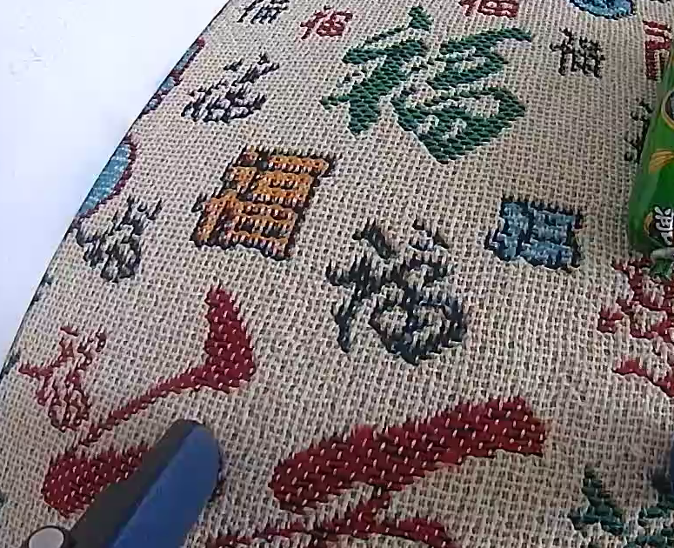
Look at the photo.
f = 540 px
Relative to the camera, is point (196, 27) nearer than the tall white board @ (43, 64)? Yes or no?
No.

Is point (30, 338) more than 93 mm from where the picture was taken? Yes or no?
Yes.

Which is farther from the spot the photo was taken from, point (483, 500) or the patterned tablecloth @ (434, 282)?
The patterned tablecloth @ (434, 282) is further.

Which is the more distant of point (72, 477) and point (532, 95)?
Point (532, 95), it's more distant.

